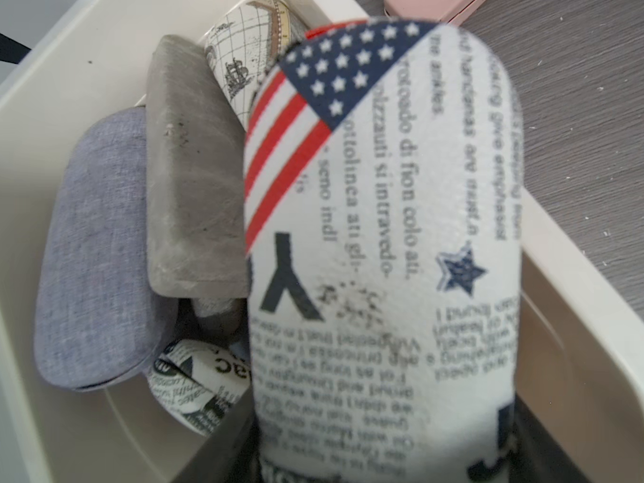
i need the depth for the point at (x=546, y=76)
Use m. About 0.240 meters
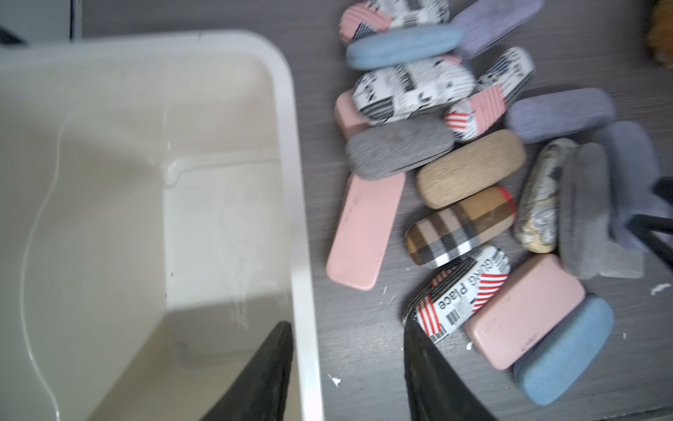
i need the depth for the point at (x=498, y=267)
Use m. About 0.307 meters
